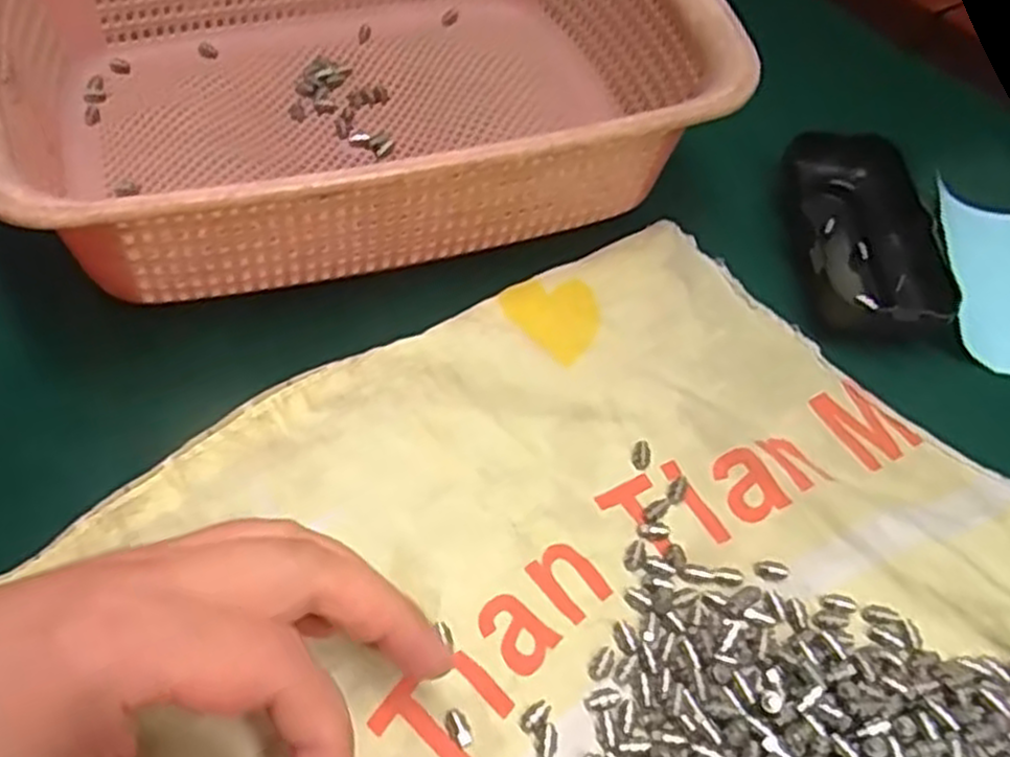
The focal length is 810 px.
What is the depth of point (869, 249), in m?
0.331
